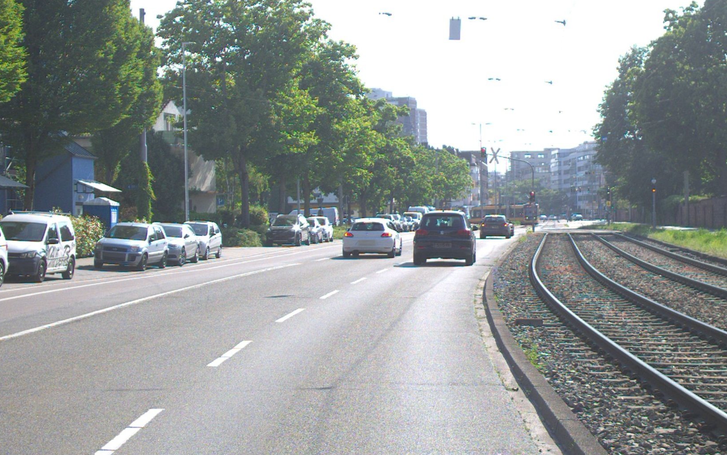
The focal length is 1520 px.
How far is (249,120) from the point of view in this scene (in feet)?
260

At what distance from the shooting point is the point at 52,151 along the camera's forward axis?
56635mm

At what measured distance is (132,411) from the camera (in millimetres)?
11462

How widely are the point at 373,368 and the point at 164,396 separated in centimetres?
275

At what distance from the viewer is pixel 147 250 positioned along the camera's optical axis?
50.1 meters

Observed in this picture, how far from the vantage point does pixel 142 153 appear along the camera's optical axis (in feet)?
252

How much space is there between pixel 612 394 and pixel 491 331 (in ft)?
22.5

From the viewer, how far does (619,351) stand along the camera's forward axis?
1628 centimetres

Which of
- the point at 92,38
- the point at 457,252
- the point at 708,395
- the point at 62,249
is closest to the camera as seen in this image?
the point at 708,395

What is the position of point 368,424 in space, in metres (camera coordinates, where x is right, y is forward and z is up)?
(0.04, 10.93, -1.40)

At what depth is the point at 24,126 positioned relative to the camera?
56292 millimetres

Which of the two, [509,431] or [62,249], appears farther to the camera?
[62,249]

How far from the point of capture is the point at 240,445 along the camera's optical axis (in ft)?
32.4

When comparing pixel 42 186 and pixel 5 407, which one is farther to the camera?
pixel 42 186

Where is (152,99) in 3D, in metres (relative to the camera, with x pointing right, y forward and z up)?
(-9.14, 66.15, 5.49)

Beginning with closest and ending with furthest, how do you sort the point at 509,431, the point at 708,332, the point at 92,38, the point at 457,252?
1. the point at 509,431
2. the point at 708,332
3. the point at 457,252
4. the point at 92,38

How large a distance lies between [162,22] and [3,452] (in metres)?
58.8

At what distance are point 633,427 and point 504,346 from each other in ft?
22.8

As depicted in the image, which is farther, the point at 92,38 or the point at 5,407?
the point at 92,38

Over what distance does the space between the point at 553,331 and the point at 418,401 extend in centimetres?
743

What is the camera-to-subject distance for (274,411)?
1159cm

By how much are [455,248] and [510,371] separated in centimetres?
3025

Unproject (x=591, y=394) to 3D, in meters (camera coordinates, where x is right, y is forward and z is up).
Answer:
(1.88, 12.52, -1.36)
